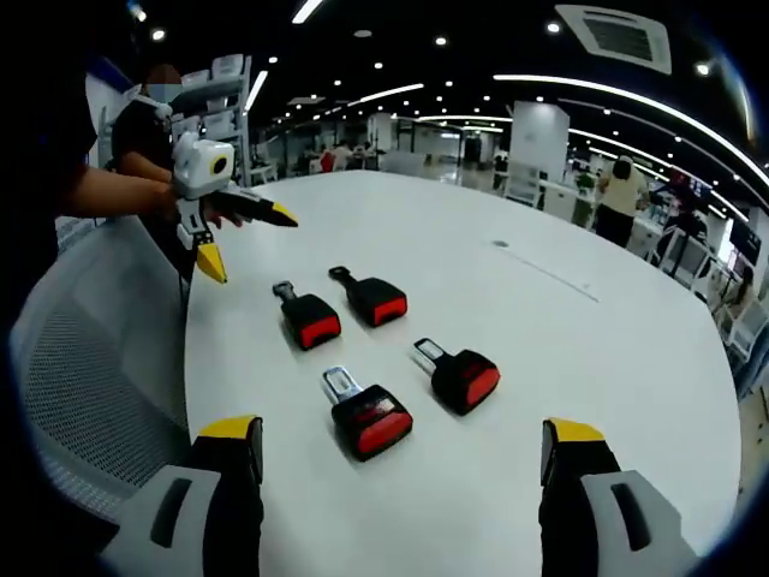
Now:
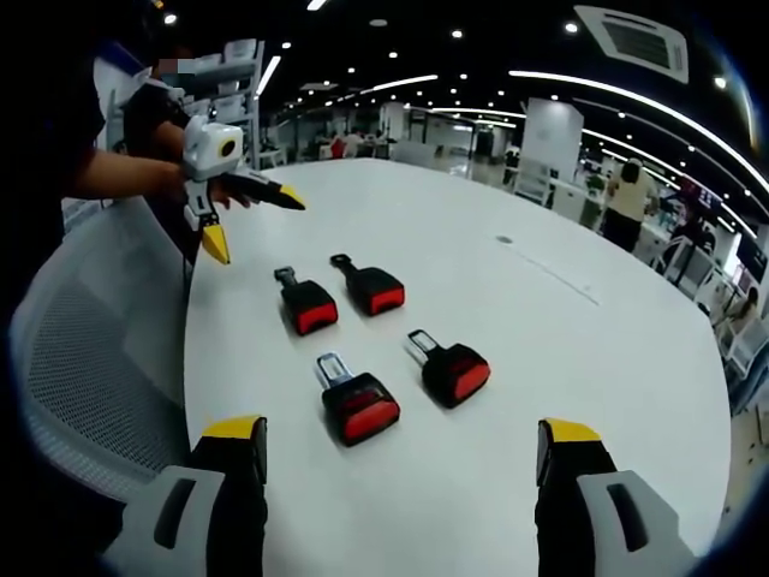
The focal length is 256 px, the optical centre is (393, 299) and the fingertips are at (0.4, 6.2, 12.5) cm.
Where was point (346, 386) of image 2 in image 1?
[356, 400]
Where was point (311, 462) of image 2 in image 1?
[323, 477]
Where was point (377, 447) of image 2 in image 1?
[391, 459]
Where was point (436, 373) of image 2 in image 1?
[446, 380]
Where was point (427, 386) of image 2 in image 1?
[437, 394]
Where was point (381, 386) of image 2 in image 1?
[392, 397]
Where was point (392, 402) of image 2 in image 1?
[404, 412]
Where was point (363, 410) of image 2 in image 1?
[375, 423]
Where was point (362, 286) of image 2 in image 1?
[363, 297]
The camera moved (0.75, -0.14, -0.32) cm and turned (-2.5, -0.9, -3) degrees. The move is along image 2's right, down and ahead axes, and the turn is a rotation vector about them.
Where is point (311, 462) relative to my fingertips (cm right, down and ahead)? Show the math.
In image 1: (323, 477)
Lens distortion: significant, but it mostly cancels in the depth
Without the rotation = (323, 477) rotated by (2.5, 0.9, 3) degrees = (321, 457)
Parallax in x = 321 − 311 = 10 px
Pixels from centre = 321 − 393 = -72 px
Depth = (focal length × move right − pixels from centre × move ahead) ÷ parallax = (256 × 0.75 − (-72) × (-0.32)) ÷ 10 = (192 − 23.04) ÷ 10 = 168.96 ÷ 10 = 16.9 cm
Right of the camera ≈ -6.6 cm
Down from the camera ≈ 13.2 cm
From the fingertips = (right, down, depth) − fingertips = (-6.6, 13.2, 16.9) − (0.4, 6.2, 12.5) = (-7.0, 7.0, 4.4) cm
If I closed now, would that point be between the fingertips? no
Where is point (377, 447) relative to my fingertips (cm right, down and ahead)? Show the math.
In image 1: (391, 459)
Lens distortion: too large to triangulate
Estimated depth ≈ 17.6 cm
Right of the camera ≈ -1.2 cm
Down from the camera ≈ 11.6 cm
From the fingertips = (right, down, depth) − fingertips = (-1.2, 11.6, 17.6) − (0.4, 6.2, 12.5) = (-1.6, 5.4, 5.1) cm
If I closed now, would that point be between the fingertips? no
